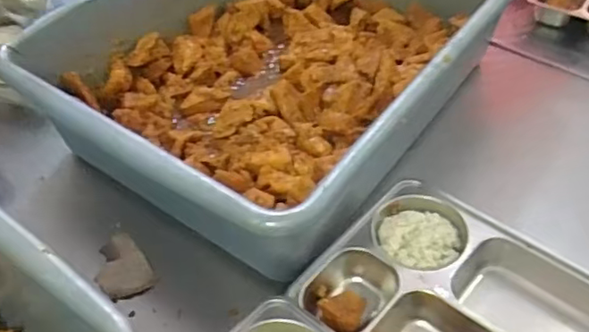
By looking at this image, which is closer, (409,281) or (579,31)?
(409,281)

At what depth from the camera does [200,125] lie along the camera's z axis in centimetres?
77.9

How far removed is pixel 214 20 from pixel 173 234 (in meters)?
0.386

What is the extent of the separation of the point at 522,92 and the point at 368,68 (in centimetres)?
23.7

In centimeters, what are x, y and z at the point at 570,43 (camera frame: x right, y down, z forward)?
(44.1, -19.7, 94.9)

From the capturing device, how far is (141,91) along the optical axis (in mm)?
812

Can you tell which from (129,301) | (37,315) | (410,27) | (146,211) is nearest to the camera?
(37,315)

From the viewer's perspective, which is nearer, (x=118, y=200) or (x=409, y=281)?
(x=409, y=281)

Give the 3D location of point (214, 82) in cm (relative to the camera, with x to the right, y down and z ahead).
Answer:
(-11.7, -12.2, 85.7)

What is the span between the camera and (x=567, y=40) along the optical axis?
0.951m

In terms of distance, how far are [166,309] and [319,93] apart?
0.338m

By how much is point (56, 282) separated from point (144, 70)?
0.452m

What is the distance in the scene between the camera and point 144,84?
2.681 feet

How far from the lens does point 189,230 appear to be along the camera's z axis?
2.209ft

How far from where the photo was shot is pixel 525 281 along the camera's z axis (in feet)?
2.006

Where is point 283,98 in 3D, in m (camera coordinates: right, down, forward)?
(-0.015, -0.092, 0.799)

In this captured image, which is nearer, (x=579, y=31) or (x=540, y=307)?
(x=540, y=307)

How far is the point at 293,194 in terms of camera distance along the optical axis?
1.988ft

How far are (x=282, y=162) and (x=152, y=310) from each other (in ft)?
0.701

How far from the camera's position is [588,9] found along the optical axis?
95.5 cm

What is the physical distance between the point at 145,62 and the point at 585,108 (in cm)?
60.7

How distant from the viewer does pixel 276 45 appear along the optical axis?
0.955m

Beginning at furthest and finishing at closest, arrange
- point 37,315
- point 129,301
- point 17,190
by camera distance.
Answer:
point 17,190 → point 129,301 → point 37,315
